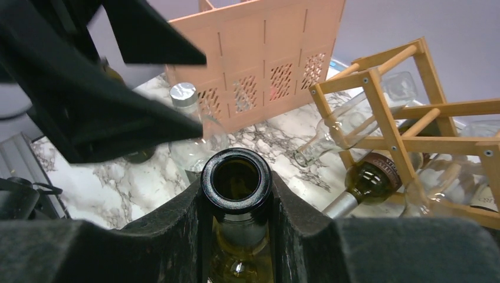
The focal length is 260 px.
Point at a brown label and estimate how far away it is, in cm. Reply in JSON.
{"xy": [377, 159], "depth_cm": 39.1}
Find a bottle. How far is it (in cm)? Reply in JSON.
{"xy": [236, 180], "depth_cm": 12.8}
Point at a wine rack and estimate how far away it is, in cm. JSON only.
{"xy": [471, 107], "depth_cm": 35.1}
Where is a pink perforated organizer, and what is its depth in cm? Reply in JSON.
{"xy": [265, 39], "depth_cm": 43.9}
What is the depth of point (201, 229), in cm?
10.6
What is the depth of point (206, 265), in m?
0.116
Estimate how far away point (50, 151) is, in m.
0.562
